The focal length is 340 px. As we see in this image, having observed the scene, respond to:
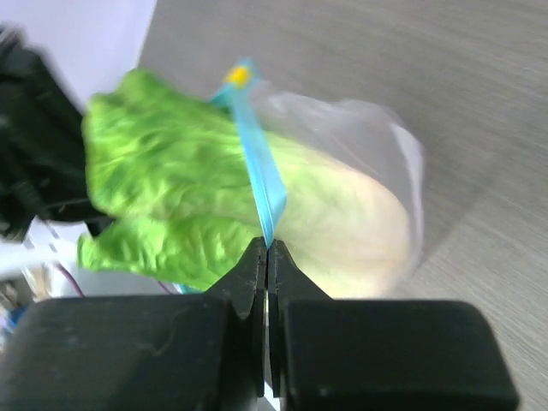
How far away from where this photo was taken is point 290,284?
3.51 inches

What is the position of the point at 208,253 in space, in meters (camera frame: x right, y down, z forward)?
(-0.033, 0.024, 0.166)

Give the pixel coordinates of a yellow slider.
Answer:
(238,75)

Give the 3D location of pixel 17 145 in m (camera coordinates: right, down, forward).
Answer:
(-0.123, -0.028, 0.159)

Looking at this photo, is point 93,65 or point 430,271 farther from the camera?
point 93,65

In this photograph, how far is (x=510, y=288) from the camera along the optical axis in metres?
0.31

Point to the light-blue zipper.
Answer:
[259, 175]

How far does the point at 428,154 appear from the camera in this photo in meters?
0.34

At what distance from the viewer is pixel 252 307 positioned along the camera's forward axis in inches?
2.82

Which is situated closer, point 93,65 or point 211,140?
point 211,140

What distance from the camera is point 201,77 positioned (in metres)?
0.52

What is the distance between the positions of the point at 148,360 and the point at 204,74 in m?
0.54

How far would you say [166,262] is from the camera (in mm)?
172

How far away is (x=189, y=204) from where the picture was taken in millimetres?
169

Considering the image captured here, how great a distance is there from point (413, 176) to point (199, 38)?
1.266 feet

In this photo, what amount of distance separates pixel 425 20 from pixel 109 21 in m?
0.55

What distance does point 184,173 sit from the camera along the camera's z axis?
0.17 meters

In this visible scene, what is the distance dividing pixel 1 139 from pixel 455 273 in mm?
369

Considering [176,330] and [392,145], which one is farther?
[392,145]
